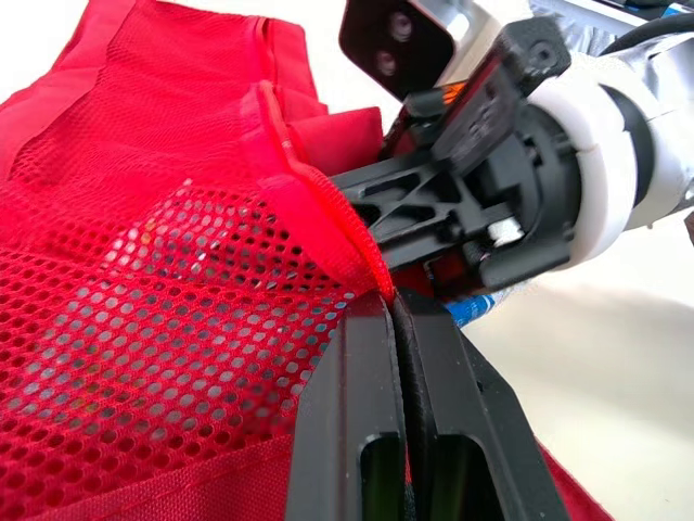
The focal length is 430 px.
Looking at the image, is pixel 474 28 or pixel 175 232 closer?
pixel 474 28

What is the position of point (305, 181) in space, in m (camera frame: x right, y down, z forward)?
(-0.011, -0.020, 0.106)

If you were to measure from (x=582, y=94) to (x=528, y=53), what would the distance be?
3.2 centimetres

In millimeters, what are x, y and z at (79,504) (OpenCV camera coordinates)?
(-53, 48, 83)

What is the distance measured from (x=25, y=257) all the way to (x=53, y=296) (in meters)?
0.024

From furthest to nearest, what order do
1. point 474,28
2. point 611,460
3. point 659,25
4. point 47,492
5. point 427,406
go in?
point 611,460 > point 659,25 > point 474,28 > point 47,492 > point 427,406

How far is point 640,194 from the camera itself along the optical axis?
0.123 m

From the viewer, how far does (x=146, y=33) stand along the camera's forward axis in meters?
0.265

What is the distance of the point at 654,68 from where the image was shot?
0.398 ft

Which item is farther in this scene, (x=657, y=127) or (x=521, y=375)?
(x=521, y=375)

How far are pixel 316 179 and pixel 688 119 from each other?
0.355ft

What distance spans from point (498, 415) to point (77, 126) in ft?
0.723

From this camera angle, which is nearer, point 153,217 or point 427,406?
point 427,406

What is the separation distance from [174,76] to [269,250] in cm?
17.9

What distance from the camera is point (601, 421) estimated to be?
182 millimetres

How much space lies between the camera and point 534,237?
0.369 ft

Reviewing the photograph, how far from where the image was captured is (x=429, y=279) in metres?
0.126

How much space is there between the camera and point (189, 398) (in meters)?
0.101

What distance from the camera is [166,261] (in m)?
0.132

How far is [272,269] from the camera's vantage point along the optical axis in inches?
5.03

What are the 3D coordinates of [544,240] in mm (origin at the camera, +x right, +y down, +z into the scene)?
(53, -6, 114)

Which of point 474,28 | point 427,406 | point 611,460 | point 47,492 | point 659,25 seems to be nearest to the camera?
point 427,406

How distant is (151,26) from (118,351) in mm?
248
